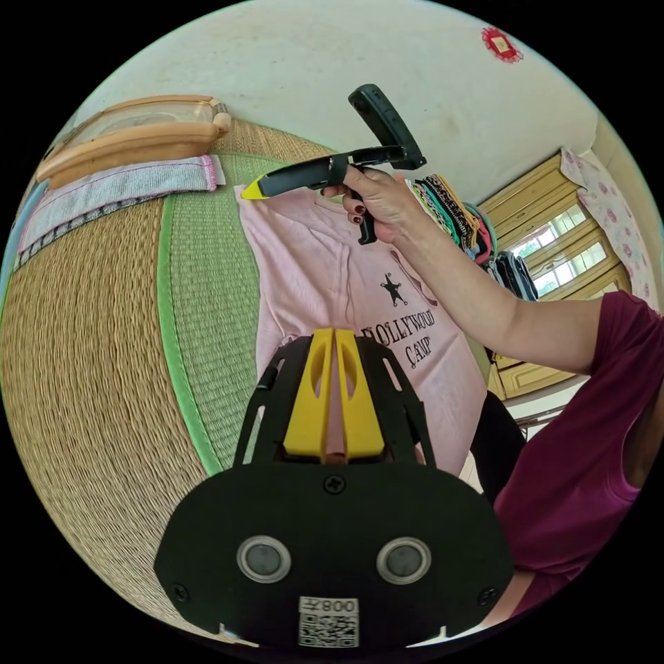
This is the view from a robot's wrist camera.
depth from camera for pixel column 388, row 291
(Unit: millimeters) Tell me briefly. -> Looking through the camera, pixel column 388, row 291 is about 438 mm away.
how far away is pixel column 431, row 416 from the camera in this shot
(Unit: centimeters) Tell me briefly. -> Pixel column 431, row 416 is at a depth of 37.0 cm.
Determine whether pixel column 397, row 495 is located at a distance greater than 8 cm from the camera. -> no
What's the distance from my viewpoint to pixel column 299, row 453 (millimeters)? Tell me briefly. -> Pixel column 299, row 453 sits 61 mm from the camera.
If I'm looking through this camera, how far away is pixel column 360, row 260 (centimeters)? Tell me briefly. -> Pixel column 360, row 260 sits 41.3 cm from the camera.
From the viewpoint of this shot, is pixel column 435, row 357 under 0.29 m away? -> no
